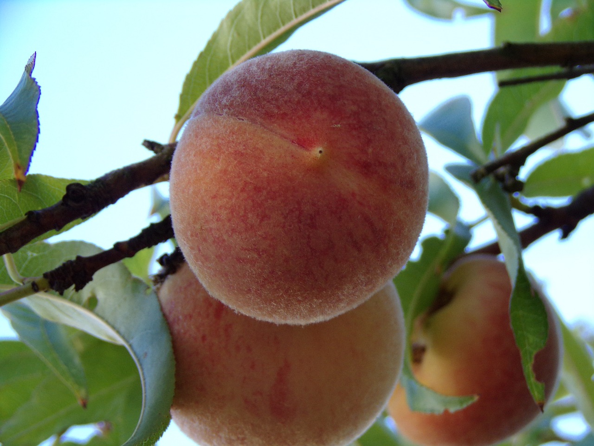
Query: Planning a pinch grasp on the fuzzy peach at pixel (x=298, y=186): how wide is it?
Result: The real width of the fuzzy peach at pixel (x=298, y=186) is roughly 6.6 cm.
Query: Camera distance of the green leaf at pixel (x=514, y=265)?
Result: From the lens, the green leaf at pixel (x=514, y=265) is about 28.8 cm away.
